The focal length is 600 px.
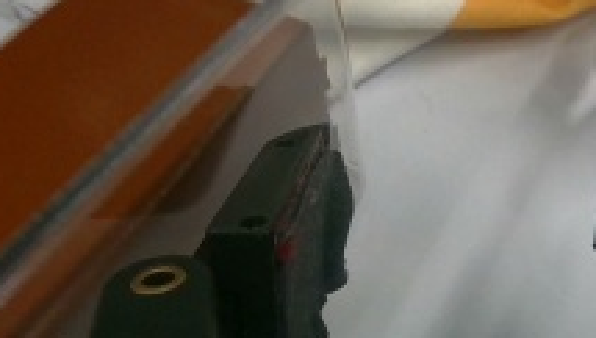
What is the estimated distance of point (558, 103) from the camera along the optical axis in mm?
166

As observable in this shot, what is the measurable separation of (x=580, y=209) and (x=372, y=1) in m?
0.08

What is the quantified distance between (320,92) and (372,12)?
0.192 feet

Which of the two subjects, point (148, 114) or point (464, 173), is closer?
point (148, 114)

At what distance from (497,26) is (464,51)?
1.7 centimetres

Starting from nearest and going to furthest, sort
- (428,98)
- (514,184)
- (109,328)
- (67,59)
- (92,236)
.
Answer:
(109,328), (92,236), (67,59), (514,184), (428,98)

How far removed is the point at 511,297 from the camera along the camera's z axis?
139mm

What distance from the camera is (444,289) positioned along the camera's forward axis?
14.3cm

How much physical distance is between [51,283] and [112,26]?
52 millimetres

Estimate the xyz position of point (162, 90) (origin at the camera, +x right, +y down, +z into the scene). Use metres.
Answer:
(-0.022, -0.014, 0.109)

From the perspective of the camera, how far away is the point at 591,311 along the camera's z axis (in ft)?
0.43

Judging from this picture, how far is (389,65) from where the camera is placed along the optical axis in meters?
0.18

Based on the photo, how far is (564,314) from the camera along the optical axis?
134 millimetres

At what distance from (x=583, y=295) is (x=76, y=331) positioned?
0.353ft

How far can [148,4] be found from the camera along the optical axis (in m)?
0.12

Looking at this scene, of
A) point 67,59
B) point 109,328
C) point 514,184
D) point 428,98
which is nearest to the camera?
point 109,328

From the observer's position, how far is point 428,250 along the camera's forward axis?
14.9 cm

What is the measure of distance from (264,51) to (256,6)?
0.01 metres

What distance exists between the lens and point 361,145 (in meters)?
0.17

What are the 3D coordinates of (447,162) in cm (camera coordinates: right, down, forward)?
(4.1, -0.2, 16.2)

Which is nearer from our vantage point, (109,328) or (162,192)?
(109,328)

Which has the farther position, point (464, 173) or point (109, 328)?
point (464, 173)

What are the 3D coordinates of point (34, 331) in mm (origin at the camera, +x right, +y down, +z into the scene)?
(-34, 22, 89)
